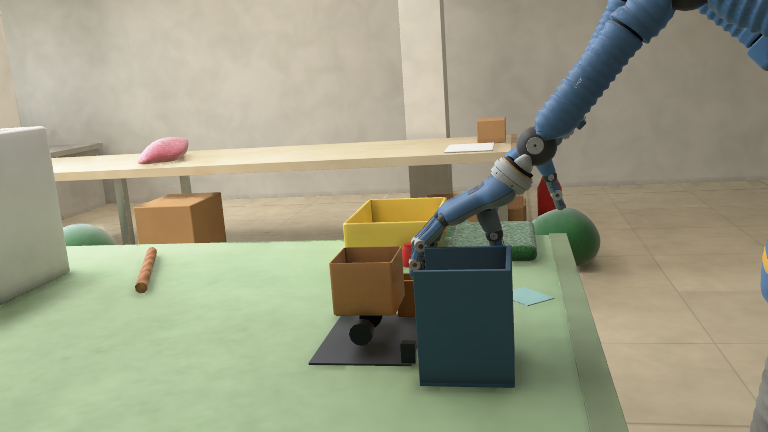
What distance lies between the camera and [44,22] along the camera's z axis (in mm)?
8437

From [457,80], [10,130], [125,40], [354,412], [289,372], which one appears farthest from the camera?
[125,40]

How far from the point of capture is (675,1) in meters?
1.292

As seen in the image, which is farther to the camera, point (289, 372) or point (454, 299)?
point (289, 372)

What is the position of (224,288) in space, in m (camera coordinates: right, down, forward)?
(-0.475, 0.216, 2.055)

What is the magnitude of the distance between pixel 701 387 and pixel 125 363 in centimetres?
238.3

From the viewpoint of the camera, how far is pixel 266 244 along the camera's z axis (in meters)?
2.573

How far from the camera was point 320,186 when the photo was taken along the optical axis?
8.245 meters

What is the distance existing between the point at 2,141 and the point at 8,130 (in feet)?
0.805

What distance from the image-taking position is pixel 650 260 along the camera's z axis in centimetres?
475.0

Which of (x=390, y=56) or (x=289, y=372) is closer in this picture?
(x=289, y=372)

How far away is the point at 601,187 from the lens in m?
7.556

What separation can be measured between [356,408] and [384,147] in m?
4.486

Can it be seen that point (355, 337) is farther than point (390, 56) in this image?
No

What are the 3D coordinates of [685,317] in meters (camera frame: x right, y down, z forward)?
(1.609, 0.542, 3.685)

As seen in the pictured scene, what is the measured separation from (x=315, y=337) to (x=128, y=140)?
25.172 ft

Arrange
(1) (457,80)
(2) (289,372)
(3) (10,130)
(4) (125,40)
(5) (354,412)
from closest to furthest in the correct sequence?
(5) (354,412)
(2) (289,372)
(3) (10,130)
(1) (457,80)
(4) (125,40)

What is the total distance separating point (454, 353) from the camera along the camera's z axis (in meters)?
1.301

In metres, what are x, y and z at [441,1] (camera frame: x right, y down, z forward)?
(0.507, -1.893, 6.092)

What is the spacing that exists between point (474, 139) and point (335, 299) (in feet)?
14.570

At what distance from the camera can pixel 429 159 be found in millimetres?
4929

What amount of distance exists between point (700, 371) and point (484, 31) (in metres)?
5.240

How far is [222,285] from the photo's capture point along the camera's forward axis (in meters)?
2.087
